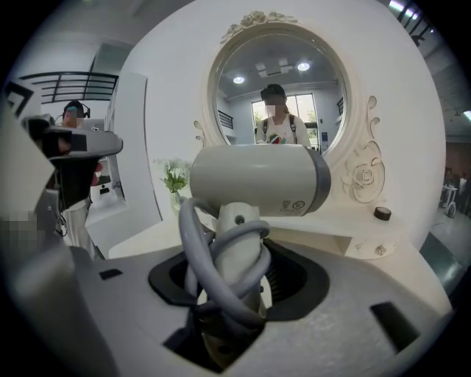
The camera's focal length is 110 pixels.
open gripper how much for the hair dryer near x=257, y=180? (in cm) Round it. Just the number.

7

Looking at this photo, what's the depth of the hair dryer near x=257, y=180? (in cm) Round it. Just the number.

9

